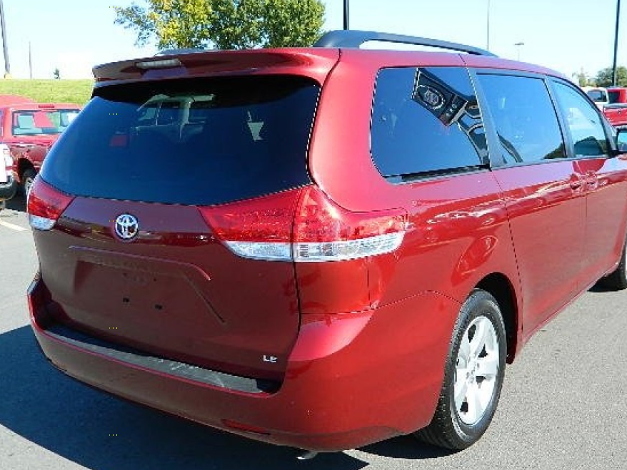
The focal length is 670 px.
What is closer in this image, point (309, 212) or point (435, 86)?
point (309, 212)

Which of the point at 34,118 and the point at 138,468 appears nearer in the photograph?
the point at 138,468

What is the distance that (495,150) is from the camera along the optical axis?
3394mm

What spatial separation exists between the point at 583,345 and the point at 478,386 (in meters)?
1.62

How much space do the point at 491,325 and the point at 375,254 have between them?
1125 mm

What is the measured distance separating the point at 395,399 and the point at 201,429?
1.32 metres

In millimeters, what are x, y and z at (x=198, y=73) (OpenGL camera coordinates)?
(-470, 661, -2741)

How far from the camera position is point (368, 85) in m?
2.69

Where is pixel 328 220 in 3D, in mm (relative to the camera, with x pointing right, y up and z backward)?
(54, 53, -2346)

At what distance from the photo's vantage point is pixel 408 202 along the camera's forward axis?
262cm

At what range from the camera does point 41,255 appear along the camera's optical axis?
3.25 metres

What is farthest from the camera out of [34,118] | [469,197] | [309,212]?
[34,118]

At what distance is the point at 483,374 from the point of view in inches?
129

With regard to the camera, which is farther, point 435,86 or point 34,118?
point 34,118

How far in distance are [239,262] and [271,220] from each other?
0.68 feet

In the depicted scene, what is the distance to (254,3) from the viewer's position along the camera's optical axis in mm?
58906

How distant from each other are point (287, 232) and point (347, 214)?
0.75 ft

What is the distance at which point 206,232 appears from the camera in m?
2.47

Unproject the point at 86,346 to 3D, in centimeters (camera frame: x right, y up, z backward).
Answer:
(-101, -50, -298)

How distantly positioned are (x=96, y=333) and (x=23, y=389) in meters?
1.35

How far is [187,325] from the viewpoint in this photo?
263cm

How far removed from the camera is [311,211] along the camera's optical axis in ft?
7.71

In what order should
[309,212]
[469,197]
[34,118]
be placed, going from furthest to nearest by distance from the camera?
[34,118]
[469,197]
[309,212]
